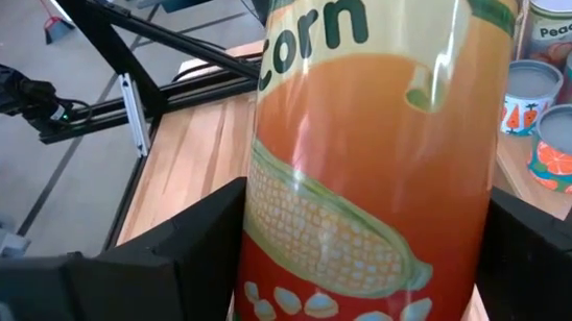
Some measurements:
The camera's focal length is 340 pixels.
Sideways and up-down adjustment to point the claw at the corn can at pixel <377, 144>? -> The move is 2 mm right and 30 mm up.
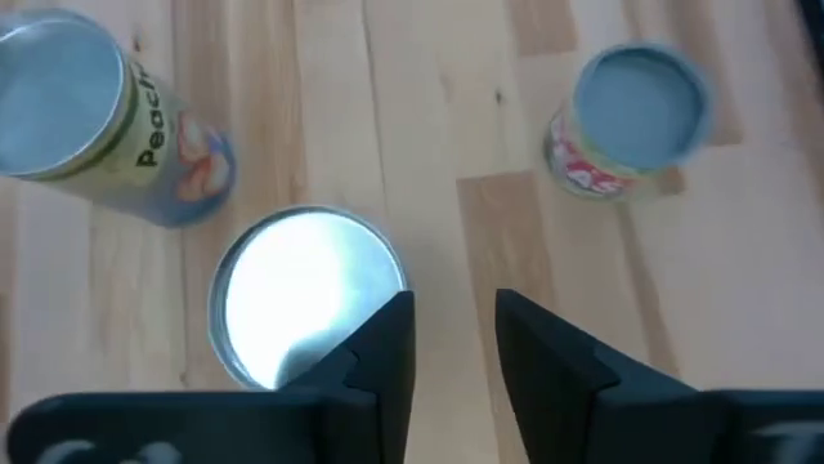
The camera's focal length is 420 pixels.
Sideways and up-down adjustment to point the claw at the silver-topped can at pixel <307, 309>? -> The move is 47 mm left and 16 mm down.
